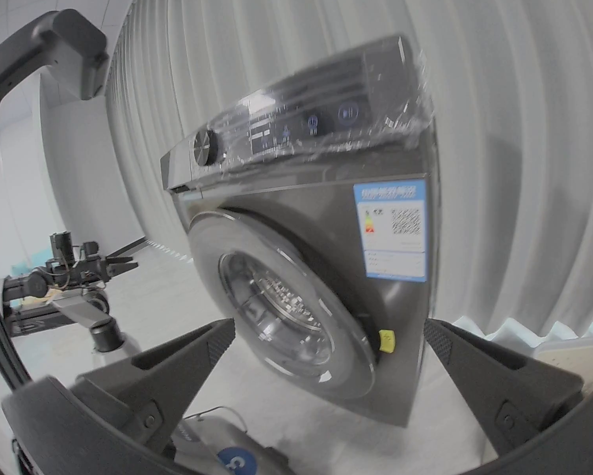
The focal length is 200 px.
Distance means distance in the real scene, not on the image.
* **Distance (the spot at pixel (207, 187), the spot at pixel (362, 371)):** 385 millimeters
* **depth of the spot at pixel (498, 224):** 418 millimeters
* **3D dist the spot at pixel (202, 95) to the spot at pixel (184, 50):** 395 millimeters
